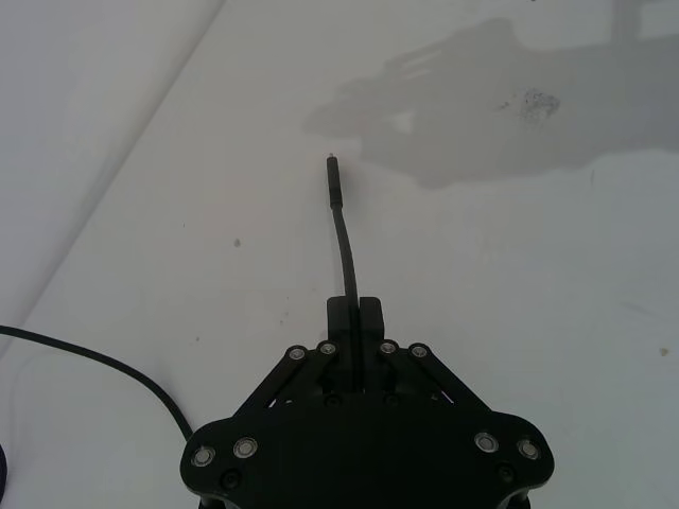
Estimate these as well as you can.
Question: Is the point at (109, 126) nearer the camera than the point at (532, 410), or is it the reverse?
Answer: Going with the point at (532, 410).

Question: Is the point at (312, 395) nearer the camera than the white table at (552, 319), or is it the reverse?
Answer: Going with the point at (312, 395).

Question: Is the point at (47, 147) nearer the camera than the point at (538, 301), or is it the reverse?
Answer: Going with the point at (538, 301).

